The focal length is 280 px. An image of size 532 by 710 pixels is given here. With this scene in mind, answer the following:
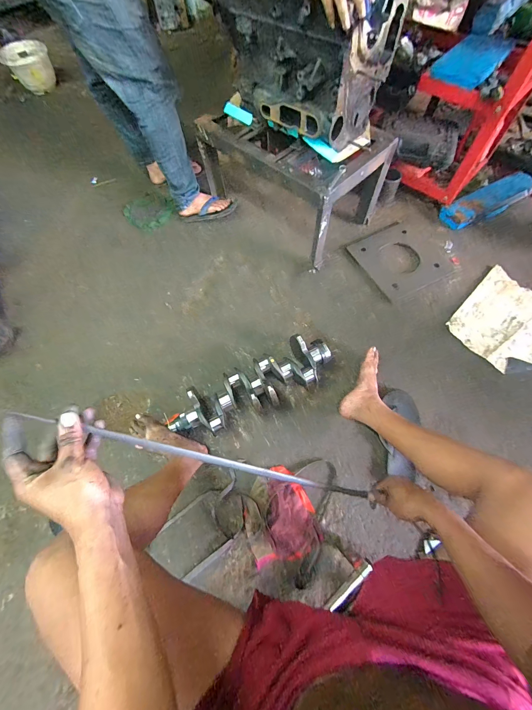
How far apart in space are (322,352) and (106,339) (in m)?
0.78

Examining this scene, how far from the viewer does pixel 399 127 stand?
1163 mm

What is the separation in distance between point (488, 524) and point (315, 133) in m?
1.07

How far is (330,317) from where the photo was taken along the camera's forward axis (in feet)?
3.45

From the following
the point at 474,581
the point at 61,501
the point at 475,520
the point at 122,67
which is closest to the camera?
the point at 61,501

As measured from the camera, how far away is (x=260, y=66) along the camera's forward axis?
0.85 metres

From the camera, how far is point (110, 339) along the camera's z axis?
104.1 centimetres

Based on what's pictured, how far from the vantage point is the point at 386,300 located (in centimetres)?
107.2

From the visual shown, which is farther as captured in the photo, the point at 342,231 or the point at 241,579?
the point at 342,231

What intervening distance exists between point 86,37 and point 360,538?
1.61 metres

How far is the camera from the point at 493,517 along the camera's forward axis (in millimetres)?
508

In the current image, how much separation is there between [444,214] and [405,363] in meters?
0.76

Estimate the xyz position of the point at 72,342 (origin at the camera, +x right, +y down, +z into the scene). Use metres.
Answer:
(-0.711, -0.045, 1.040)

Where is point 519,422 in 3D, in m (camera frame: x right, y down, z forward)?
(0.802, 0.212, 0.892)

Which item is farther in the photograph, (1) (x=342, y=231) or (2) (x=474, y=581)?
(1) (x=342, y=231)

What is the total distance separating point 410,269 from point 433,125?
0.58 m

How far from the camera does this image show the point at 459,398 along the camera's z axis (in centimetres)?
93.8

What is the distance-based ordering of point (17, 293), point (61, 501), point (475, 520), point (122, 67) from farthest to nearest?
point (17, 293) → point (122, 67) → point (475, 520) → point (61, 501)

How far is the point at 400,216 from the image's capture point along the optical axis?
125.7 centimetres

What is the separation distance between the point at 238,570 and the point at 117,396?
0.65 meters

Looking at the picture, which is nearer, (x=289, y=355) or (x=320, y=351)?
(x=320, y=351)

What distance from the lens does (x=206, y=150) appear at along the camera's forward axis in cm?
113.2

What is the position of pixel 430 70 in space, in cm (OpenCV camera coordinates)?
(57.8, -99.9, 99.3)
